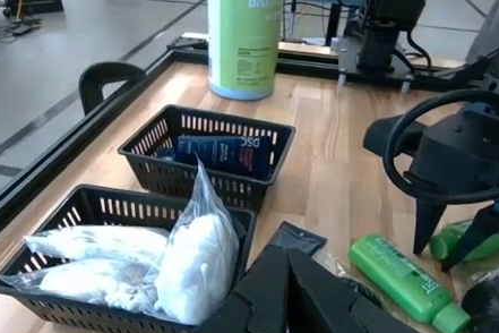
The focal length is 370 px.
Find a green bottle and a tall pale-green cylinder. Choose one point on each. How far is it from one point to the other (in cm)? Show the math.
Green bottle: at (397, 275), depth ≈ 28.3 cm
Tall pale-green cylinder: at (243, 20), depth ≈ 49.4 cm
Gap in the image plane ≈ 32.9 cm
Depth gap = 49.4 - 28.3 = 21.1 cm
Total distance = √(gap in the image plane² + depth gap²) = √(32.9² + 21.1²) = 39.1 cm
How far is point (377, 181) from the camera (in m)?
0.421
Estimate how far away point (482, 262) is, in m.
0.330
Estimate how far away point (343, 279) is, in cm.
30.5
